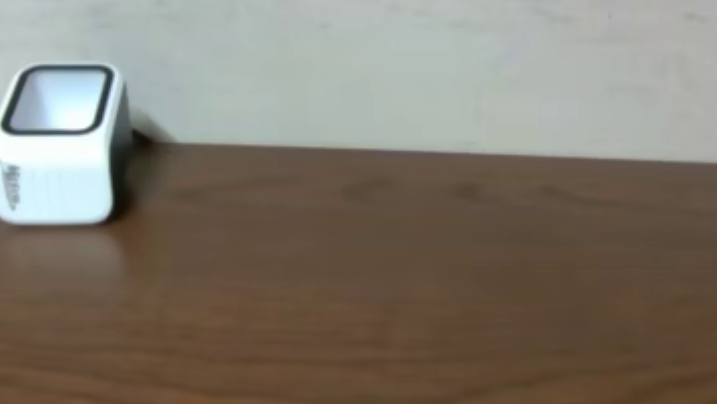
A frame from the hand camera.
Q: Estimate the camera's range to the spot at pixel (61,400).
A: 31.6 centimetres or so.
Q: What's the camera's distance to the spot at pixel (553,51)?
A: Maybe 57.4 centimetres.
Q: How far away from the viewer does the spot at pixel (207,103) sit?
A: Depth: 59.4 centimetres.
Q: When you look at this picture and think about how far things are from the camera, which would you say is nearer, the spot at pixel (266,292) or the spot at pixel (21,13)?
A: the spot at pixel (266,292)
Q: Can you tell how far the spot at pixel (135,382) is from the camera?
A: Estimated at 33.0 centimetres.
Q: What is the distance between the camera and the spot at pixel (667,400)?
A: Its depth is about 33.7 centimetres.
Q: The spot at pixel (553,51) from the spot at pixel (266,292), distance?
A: 33.4 centimetres
